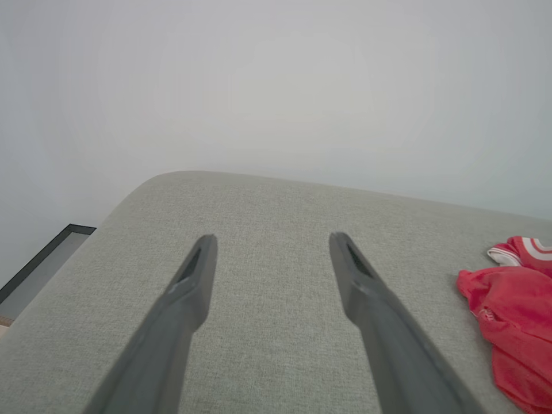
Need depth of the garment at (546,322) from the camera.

It's roughly 22 cm from the lens.

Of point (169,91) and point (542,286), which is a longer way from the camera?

Point (169,91), it's more distant.

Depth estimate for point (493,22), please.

It's roughly 44 cm from the lens.

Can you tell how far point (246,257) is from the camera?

31 cm, roughly.

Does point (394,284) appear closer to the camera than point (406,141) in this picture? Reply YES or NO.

YES

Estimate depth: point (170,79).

Close to 52 cm.

